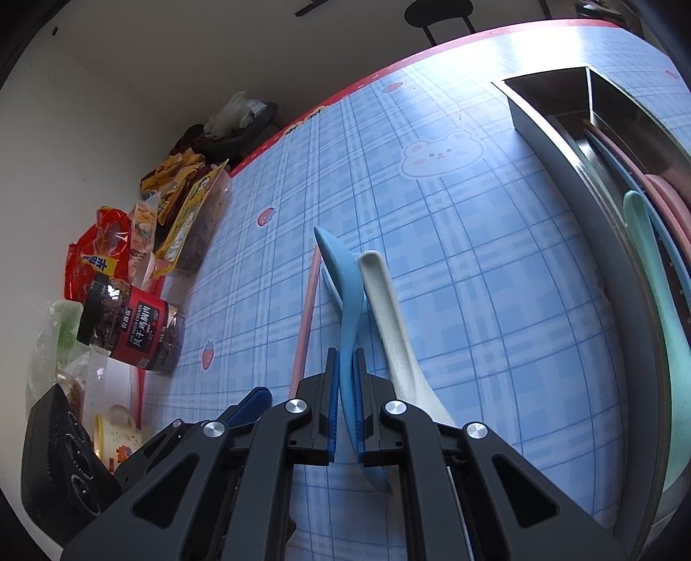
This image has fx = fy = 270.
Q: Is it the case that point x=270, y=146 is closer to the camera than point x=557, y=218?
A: No
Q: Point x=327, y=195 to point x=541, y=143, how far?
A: 176 millimeters
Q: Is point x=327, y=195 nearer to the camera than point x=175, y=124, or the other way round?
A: Point x=327, y=195
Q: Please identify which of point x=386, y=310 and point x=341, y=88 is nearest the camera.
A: Point x=386, y=310
